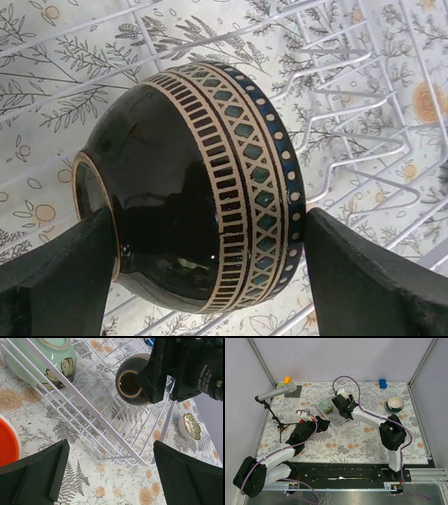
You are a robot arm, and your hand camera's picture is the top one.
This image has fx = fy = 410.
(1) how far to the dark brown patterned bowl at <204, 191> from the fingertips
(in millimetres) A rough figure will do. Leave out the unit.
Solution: 25
